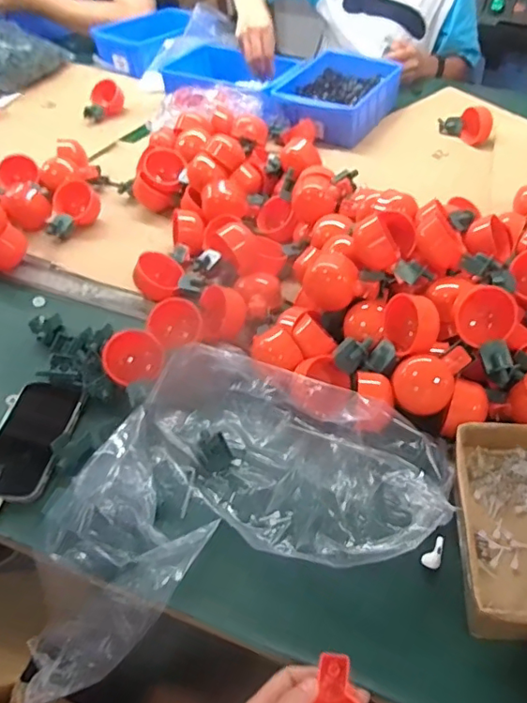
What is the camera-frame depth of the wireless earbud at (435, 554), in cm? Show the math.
Edge pixels: (443, 538), (421, 565)
True span across the line of sight: about 3.2 cm
Span in the image = sqrt((443 - 421)^2 + (565 - 538)^2) = 35 px
Focal length: about 550 px
Distance from the camera = focal length * true span / span in the image = 550 * 3.2 / 35 = 50.3 cm
